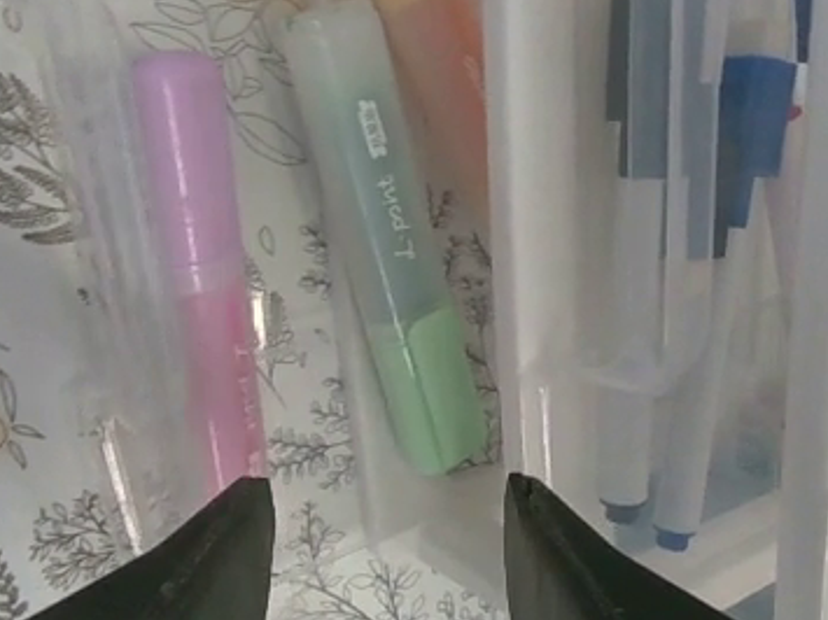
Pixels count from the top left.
**Is more or less of the pink highlighter @ x=178, y=87 found on the photo's left half than on its right half?**
more

**Does the frosted green highlighter @ x=376, y=217 sit sideways between the pink highlighter @ x=178, y=87 and the image's left edge?**
no

